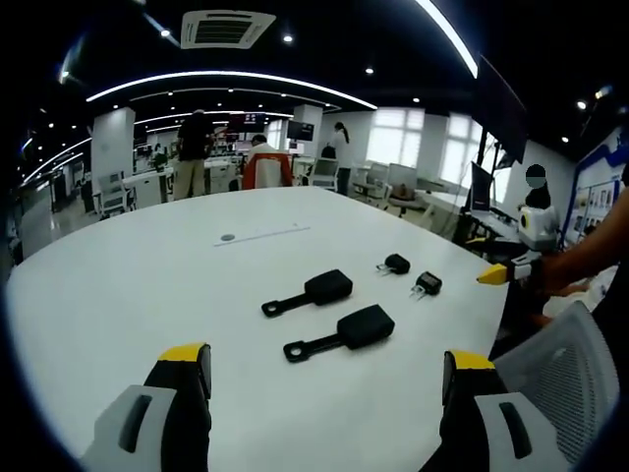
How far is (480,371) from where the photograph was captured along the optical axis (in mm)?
65

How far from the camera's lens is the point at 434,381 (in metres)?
0.216

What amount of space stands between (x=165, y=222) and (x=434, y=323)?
830mm

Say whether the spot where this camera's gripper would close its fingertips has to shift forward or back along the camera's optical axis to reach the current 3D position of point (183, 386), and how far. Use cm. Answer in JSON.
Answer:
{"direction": "back", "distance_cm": 5.8}

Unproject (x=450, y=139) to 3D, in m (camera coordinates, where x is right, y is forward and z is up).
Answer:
(3.002, 3.719, 2.732)

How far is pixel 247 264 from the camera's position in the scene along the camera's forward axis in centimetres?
42.3

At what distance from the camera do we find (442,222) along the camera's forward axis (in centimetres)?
247.8

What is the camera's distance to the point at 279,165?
2500mm

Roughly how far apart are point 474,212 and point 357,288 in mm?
826

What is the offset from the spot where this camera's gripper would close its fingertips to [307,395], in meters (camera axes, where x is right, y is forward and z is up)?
(-0.022, 0.081, -0.100)

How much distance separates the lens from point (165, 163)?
221.1 centimetres

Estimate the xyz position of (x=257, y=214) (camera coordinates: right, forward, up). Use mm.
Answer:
(-237, 721, 144)

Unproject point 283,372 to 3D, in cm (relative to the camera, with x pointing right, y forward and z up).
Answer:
(-4.8, 22.1, -14.2)

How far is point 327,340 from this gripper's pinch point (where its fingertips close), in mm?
162

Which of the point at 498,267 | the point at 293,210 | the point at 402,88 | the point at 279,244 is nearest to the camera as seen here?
the point at 498,267

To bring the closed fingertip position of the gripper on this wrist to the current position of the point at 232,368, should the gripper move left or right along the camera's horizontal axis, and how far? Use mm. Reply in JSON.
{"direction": "left", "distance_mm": 115}

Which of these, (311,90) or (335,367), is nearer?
(335,367)

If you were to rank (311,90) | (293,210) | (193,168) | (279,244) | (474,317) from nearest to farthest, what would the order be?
(474,317) < (279,244) < (293,210) < (193,168) < (311,90)

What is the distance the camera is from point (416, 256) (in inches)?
22.41

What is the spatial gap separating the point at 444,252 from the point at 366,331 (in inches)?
20.68

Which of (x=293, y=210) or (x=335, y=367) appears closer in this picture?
(x=335, y=367)

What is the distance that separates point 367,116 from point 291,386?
6793 mm

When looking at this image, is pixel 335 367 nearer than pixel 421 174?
Yes

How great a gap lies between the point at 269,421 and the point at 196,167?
2.925m

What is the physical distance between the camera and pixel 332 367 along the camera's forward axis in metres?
0.237

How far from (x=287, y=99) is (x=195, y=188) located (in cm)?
535.6

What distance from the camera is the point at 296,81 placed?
3.794 metres
